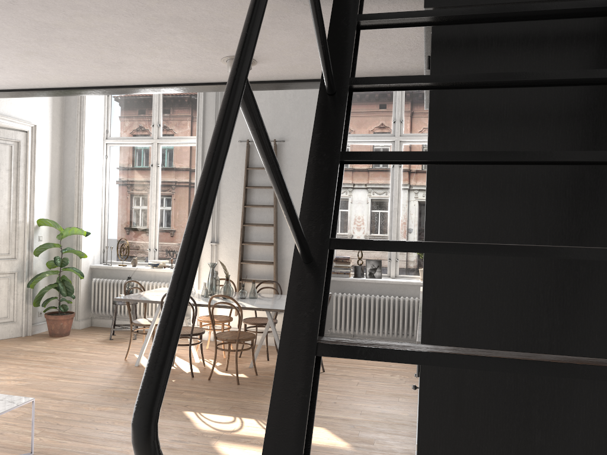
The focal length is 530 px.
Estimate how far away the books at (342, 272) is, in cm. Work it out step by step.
Edges: (332, 272), (350, 272)
Real span ≈ 25.6 cm
Span in the image = 350 - 332 = 18 px
Depth = focal length * real span / span in the image = 530 * 25.6 / 18 = 753.8 cm
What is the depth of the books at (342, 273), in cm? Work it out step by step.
Edges: (332, 272), (350, 273)
Real span ≈ 25.4 cm
Span in the image = sqrt((350 - 332)^2 + (273 - 272)^2) = 18 px
Depth = focal length * real span / span in the image = 530 * 25.4 / 18 = 747.9 cm
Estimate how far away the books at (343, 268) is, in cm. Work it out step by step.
Edges: (333, 267), (351, 269)
Real span ≈ 25.7 cm
Span in the image = sqrt((351 - 333)^2 + (269 - 267)^2) = 18 px
Depth = focal length * real span / span in the image = 530 * 25.7 / 18 = 756.7 cm
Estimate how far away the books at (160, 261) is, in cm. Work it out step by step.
Edges: (148, 262), (169, 261)
Real span ≈ 31.8 cm
Span in the image = sqrt((169 - 148)^2 + (262 - 261)^2) = 21 px
Depth = focal length * real span / span in the image = 530 * 31.8 / 21 = 802.6 cm
